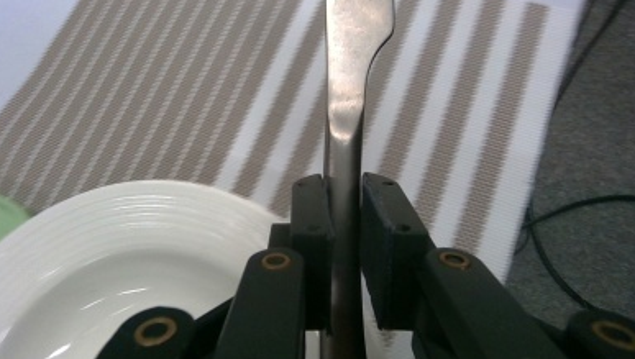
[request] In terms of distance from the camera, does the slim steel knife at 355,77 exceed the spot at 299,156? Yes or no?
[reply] no
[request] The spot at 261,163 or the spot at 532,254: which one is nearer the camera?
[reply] the spot at 261,163
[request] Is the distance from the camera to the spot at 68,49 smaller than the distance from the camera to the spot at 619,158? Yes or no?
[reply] yes
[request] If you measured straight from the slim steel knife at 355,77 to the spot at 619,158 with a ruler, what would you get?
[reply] 98.2 cm
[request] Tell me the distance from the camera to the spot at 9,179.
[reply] 20.5 cm
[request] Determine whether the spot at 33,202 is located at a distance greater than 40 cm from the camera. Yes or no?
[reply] no
